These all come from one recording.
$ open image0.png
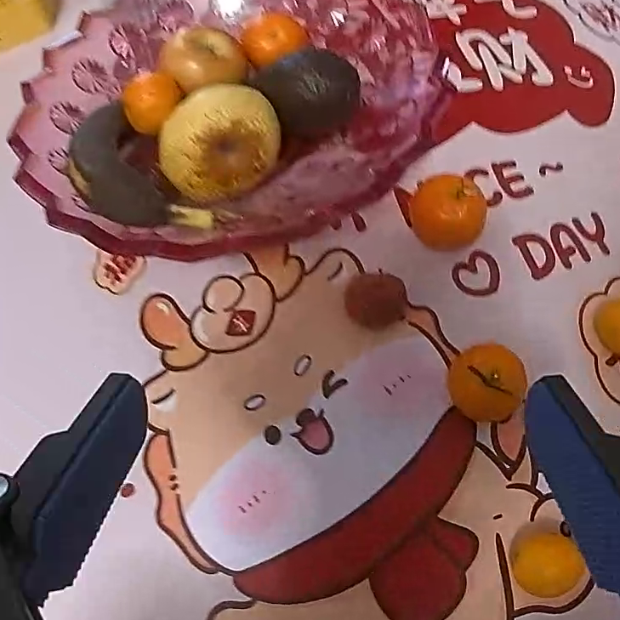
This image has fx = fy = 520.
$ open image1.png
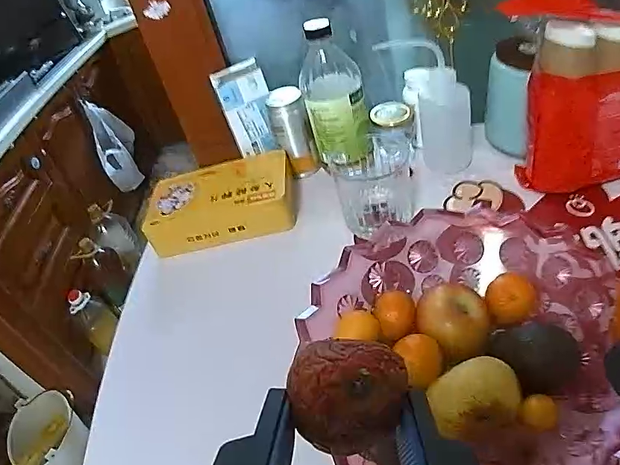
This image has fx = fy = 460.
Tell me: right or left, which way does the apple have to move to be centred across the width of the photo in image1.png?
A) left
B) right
A
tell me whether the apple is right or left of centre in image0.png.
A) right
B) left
B
